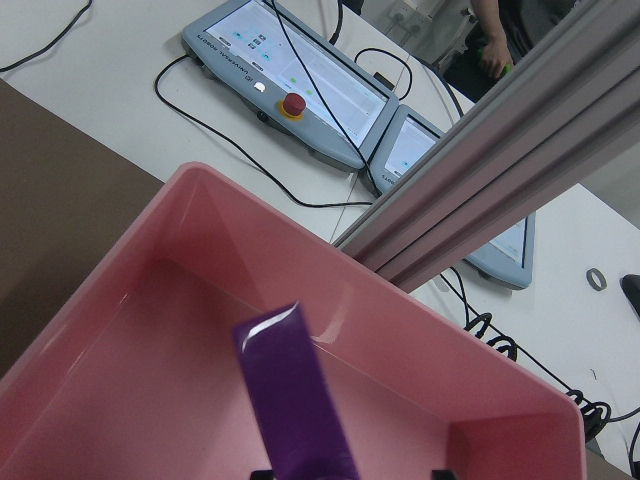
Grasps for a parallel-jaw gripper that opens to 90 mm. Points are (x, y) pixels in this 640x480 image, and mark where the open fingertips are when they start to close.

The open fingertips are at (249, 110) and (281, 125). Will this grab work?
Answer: No

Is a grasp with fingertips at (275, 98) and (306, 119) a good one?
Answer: Yes

